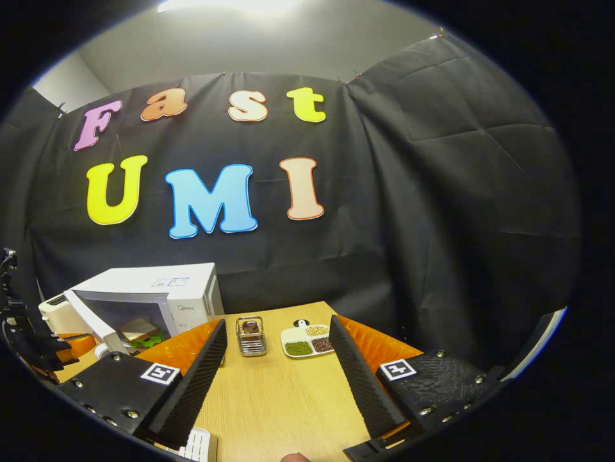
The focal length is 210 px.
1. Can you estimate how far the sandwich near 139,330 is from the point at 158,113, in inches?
39.4 in
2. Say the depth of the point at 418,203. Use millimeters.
712 mm
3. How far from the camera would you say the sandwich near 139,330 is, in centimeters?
35.6 cm
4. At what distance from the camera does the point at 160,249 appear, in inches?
25.2 in
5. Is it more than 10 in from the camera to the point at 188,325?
yep
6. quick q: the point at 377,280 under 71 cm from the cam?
nope
